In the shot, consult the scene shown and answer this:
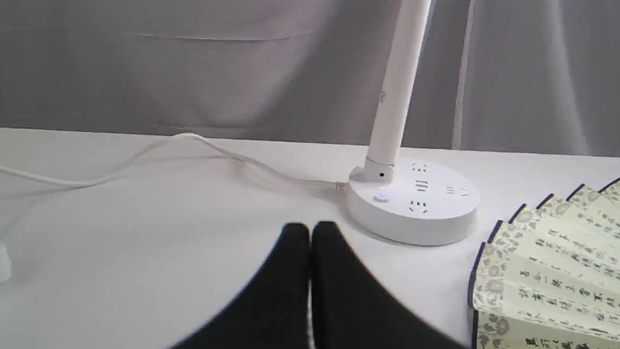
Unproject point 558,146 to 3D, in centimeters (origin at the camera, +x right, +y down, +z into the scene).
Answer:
(73.1, -8.4, 143.0)

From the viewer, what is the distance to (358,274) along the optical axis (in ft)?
0.298

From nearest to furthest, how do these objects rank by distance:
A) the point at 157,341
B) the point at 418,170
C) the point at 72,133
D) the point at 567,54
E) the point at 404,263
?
the point at 157,341
the point at 404,263
the point at 418,170
the point at 72,133
the point at 567,54

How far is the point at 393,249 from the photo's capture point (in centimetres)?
49.2

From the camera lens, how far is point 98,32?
134.2 centimetres

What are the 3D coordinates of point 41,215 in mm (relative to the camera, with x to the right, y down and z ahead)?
(-282, 42, 511)

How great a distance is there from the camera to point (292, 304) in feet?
0.260

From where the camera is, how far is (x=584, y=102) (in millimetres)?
1389

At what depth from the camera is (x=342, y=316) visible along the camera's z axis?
0.076 m

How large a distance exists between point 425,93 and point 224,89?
0.582 meters

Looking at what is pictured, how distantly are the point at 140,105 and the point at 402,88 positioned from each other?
111.2 centimetres

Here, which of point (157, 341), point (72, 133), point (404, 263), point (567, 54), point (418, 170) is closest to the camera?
point (157, 341)

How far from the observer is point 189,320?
39.4 centimetres

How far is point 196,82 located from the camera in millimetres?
1393

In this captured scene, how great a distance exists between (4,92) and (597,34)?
1.700 m

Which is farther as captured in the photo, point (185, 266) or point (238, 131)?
point (238, 131)

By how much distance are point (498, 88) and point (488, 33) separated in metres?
0.160

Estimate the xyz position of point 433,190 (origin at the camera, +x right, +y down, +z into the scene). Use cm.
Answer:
(13.6, 1.8, 53.4)

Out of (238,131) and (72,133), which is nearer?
(72,133)

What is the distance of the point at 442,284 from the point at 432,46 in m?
1.001

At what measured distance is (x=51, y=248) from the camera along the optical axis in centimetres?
46.3

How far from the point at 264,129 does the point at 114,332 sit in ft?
3.582

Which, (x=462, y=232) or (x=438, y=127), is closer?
(x=462, y=232)
